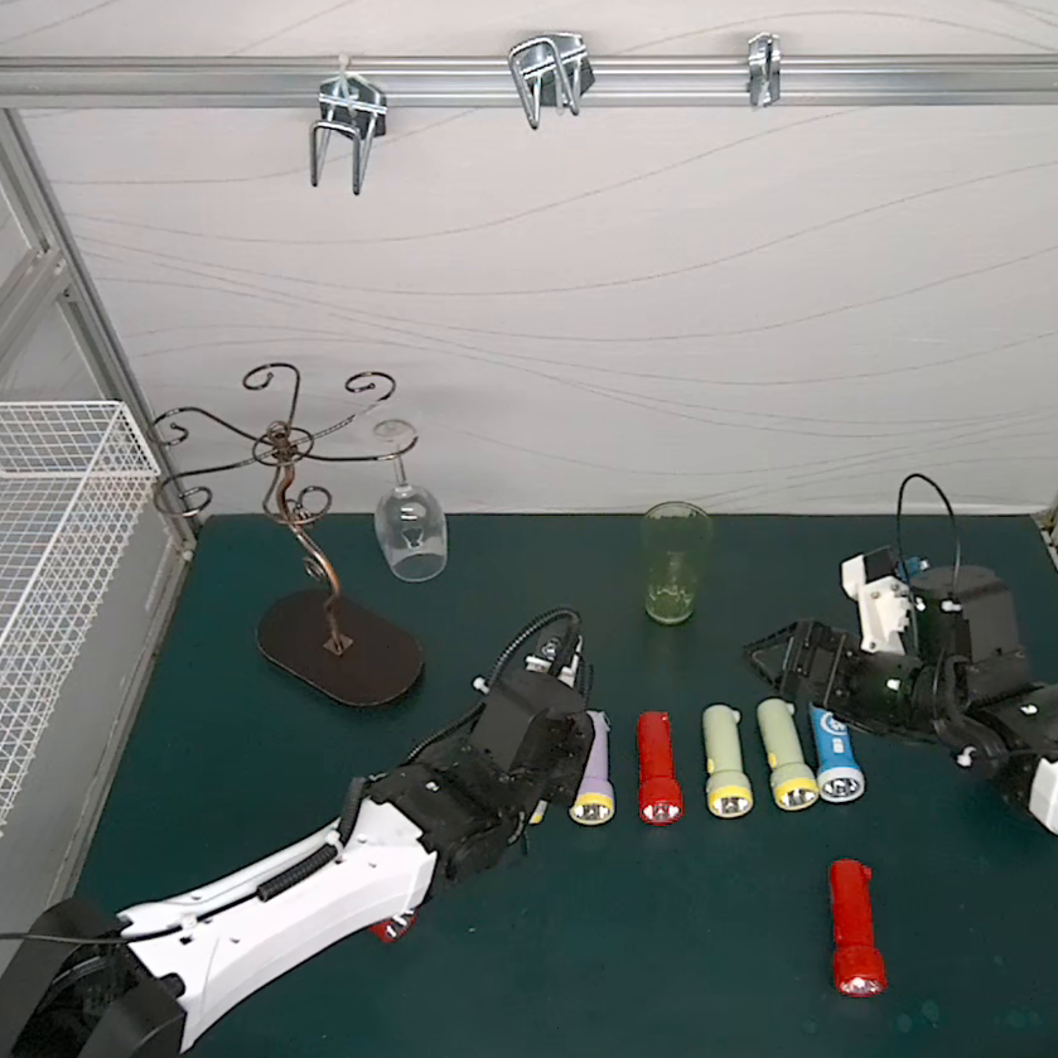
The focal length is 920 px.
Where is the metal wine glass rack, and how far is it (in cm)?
(286, 450), 86.4 cm
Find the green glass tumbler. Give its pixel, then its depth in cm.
(672, 534), 106.0 cm
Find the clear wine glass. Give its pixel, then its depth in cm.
(414, 523), 91.5 cm
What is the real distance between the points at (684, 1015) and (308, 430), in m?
0.646
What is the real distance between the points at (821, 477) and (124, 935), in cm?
99.9
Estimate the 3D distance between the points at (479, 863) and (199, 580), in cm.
74.7
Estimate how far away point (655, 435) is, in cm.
118.9
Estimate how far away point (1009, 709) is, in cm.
60.3
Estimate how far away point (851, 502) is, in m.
1.250
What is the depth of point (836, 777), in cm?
96.1
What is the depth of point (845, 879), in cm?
89.6
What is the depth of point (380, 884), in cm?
54.7
